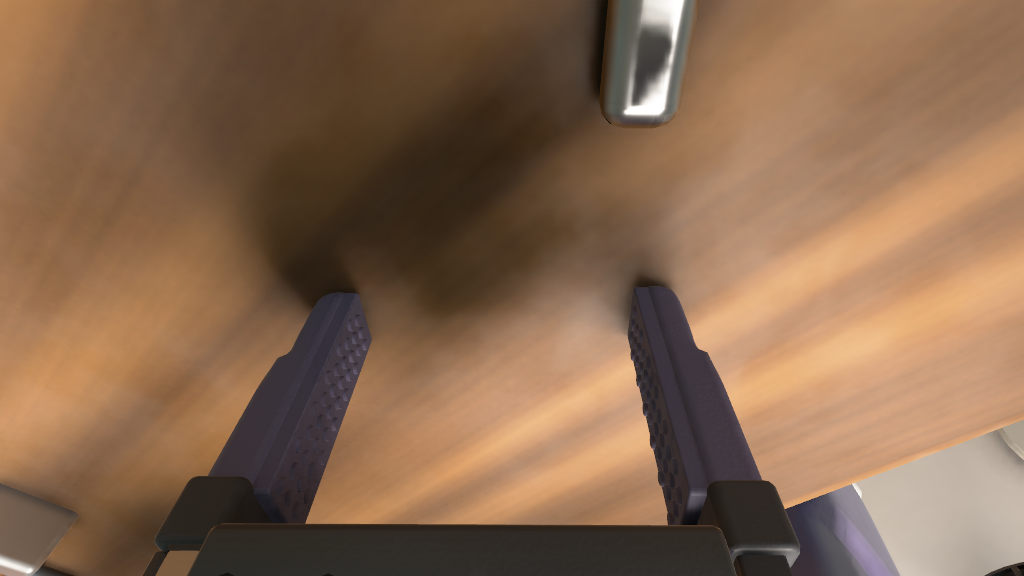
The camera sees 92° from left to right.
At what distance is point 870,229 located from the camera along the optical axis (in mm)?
112

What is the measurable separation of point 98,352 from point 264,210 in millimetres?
78

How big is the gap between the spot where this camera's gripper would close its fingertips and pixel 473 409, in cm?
3.9

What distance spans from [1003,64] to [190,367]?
0.203 m

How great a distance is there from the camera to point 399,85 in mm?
97

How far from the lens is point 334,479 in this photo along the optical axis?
0.179 m

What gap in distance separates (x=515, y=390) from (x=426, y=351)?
2.9 centimetres

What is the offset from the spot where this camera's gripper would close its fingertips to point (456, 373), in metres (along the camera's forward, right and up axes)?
(0.014, -0.012, -0.018)

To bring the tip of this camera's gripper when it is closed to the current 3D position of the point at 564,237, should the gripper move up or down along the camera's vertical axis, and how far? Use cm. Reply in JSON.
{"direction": "up", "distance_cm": 1.9}

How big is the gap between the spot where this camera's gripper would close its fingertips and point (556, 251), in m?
0.024

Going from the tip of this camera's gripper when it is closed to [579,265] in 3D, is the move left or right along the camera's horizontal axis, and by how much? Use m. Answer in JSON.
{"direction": "right", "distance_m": 0.020}

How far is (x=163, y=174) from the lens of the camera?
0.110 metres

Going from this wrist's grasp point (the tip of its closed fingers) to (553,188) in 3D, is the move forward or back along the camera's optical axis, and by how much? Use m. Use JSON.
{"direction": "back", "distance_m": 0.021}

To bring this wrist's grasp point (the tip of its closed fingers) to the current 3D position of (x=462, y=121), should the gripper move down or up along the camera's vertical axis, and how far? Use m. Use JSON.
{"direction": "up", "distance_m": 0.040}

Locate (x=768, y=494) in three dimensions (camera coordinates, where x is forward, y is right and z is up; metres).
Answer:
(0.077, 0.039, -0.032)

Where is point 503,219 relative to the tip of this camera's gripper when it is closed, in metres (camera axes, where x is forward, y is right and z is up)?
(-0.016, 0.002, 0.022)

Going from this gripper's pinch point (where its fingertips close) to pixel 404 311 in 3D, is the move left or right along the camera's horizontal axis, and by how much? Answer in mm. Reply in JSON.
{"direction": "left", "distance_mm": 24}

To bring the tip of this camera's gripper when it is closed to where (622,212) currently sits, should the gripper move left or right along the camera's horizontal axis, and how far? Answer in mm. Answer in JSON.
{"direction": "right", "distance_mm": 29}

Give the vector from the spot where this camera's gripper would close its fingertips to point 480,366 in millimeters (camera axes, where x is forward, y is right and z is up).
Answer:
(12, -5, -16)

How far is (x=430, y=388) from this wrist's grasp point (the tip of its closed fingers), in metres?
0.036
